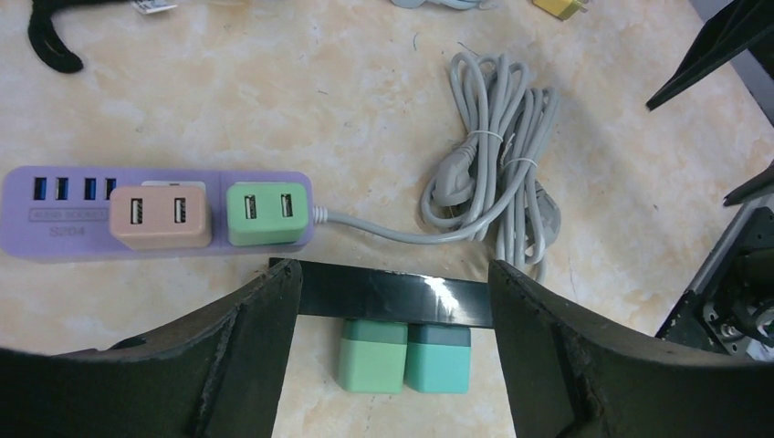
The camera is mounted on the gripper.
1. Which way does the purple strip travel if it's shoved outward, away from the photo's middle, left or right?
Left.
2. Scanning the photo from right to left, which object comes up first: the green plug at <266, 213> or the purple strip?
The green plug.
